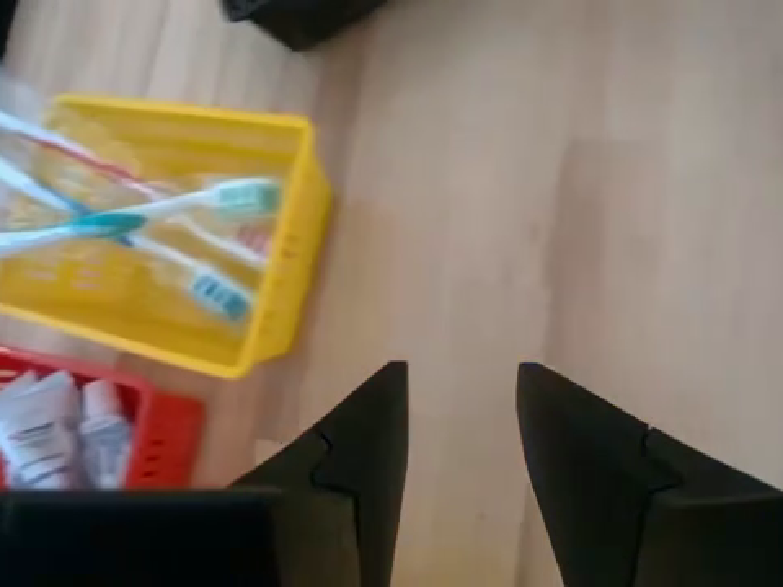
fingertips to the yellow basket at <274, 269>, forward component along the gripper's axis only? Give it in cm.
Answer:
Roughly 11 centimeters.
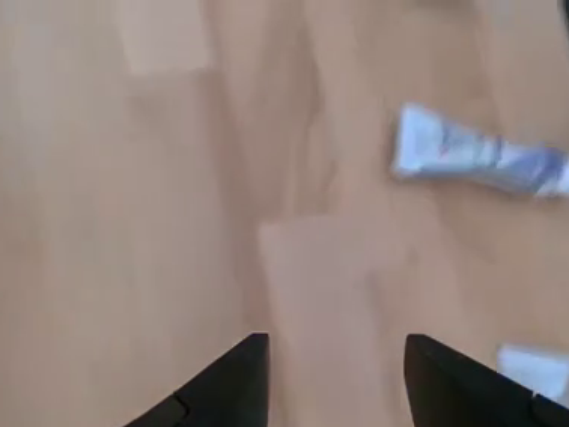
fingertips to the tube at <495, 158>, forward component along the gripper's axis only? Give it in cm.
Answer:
Roughly 14 centimeters.
